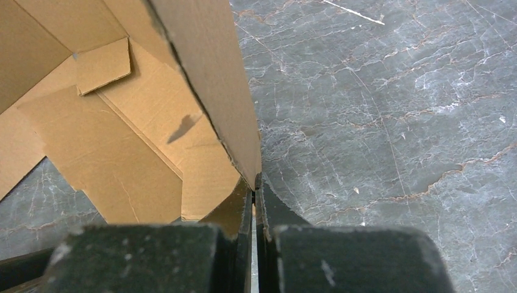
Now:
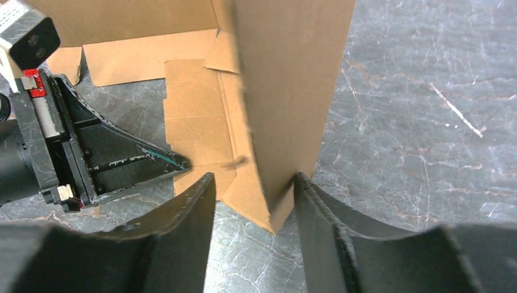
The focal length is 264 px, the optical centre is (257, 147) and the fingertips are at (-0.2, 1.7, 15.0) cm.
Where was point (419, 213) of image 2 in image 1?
[373, 118]
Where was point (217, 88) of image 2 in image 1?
[106, 108]
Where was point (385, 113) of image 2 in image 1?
[296, 45]
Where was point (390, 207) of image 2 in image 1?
[347, 126]
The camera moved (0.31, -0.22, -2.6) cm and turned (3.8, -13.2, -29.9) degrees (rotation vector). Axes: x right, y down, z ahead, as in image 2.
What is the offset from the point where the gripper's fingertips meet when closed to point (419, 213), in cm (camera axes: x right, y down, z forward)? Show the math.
Match in image 1: (373, 118)
Lens distortion: small
With the camera's turn undone = (373, 118) rotated by (-3.8, 13.2, 29.9) degrees = (447, 220)
Shift in x = 447 - 419 = 28 px
Pixels from centre = 447 - 257 = 190 px
Depth = (focal length * move right - pixels from centre * move ahead) / shift = (264 * 0.31 - 190 * (-2.6)) / 28 = (81.84 - (-494)) / 28 = 575.84 / 28 = 20.6 cm
Right of the camera: about 12.8 cm
Down from the camera: about 5.2 cm
Offset = (right, down, depth) - fingertips = (12.8, 5.2, 20.6) - (-0.2, 1.7, 15.0) = (13.0, 3.5, 5.6) cm
Between the fingers? no
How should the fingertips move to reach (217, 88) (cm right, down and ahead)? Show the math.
Match in image 1: (106, 108)
Lens distortion: small
With the camera's turn undone = (106, 108) rotated by (-3.8, 13.2, 29.9) degrees = (208, 79)
Shift in x = 208 - 217 = -9 px, too small to triangulate
Depth by eye: about 29.8 cm
Right of the camera = (x - centre x) * depth / focal length = (217 - 257) * 29.8 / 264 = -4.5 cm
Down from the camera = (y - centre y) * depth / focal length = (88 - 147) * 29.8 / 264 = -6.7 cm
Offset = (right, down, depth) - fingertips = (-4.5, -6.7, 29.8) - (-0.2, 1.7, 15.0) = (-4.3, -8.4, 14.8) cm
Between the fingers? no
